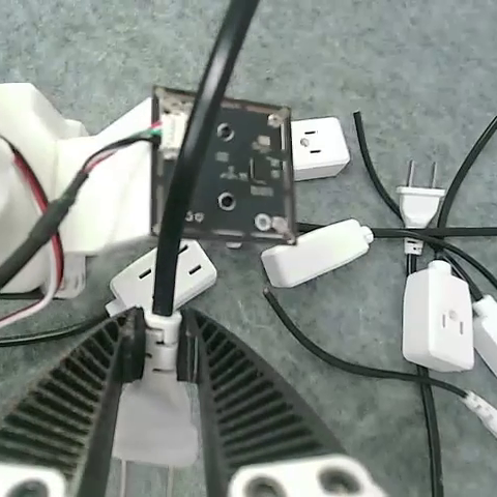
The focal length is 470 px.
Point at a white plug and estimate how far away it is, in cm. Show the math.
Position in the image: (325, 249)
Edges: (267, 273), (371, 231)
Size in the image = √((371 − 267)² + (273 − 231)²) = 112 px
Real size ≈ 5.9 cm
Distance = focal length × real size ÷ size in the image = 470 × 5.9 ÷ 112 = 24.8 cm
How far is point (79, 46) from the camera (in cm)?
28.3
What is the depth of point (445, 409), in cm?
25.0
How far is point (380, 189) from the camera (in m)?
0.280
